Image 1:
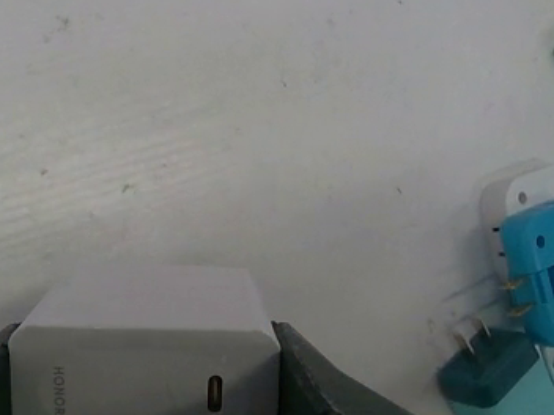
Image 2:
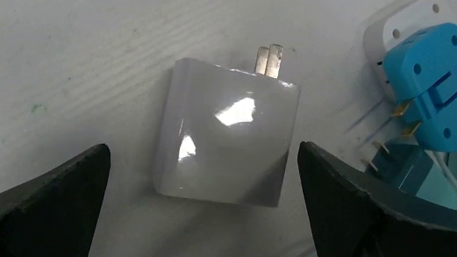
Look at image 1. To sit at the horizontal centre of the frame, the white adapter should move right.
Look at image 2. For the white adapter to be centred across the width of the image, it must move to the left.
